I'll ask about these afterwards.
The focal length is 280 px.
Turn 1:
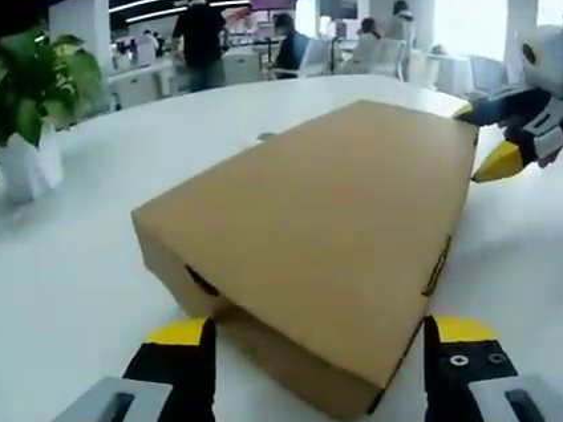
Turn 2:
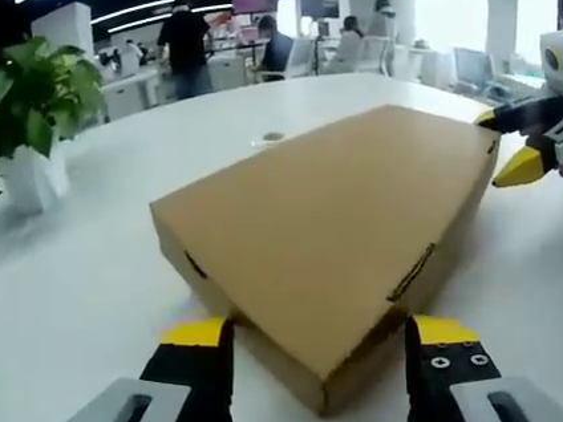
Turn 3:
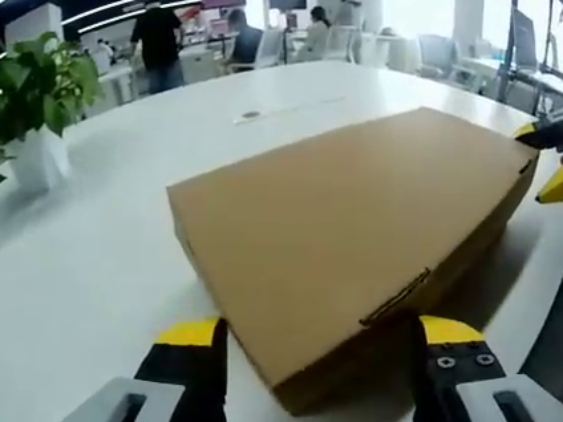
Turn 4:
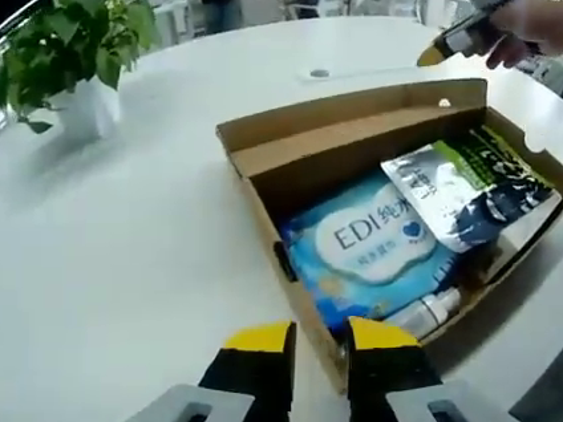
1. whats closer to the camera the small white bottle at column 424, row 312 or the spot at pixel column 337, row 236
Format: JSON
{"result": "small white bottle at column 424, row 312"}
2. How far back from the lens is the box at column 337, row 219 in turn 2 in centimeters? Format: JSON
{"result_cm": 13}
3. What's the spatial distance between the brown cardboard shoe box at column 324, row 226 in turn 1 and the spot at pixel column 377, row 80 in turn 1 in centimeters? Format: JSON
{"result_cm": 106}
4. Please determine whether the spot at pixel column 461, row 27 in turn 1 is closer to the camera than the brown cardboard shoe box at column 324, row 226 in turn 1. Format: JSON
{"result": false}
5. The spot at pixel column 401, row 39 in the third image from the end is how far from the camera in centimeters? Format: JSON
{"result_cm": 421}
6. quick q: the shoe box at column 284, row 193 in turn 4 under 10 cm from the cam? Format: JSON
{"result": false}
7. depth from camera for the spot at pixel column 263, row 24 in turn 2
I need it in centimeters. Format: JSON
{"result_cm": 246}
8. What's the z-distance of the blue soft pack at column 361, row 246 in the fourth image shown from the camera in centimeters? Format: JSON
{"result_cm": 21}
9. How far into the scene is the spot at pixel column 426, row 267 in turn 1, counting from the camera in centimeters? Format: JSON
{"result_cm": 10}
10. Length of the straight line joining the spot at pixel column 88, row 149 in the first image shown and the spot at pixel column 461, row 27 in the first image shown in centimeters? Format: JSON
{"result_cm": 566}
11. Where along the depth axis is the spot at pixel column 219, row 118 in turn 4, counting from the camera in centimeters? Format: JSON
{"result_cm": 44}
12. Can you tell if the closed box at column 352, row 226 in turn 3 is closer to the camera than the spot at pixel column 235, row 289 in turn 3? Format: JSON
{"result": false}
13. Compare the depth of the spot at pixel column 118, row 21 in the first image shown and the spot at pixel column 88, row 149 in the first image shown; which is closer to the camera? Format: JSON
{"result": "spot at pixel column 88, row 149 in the first image shown"}
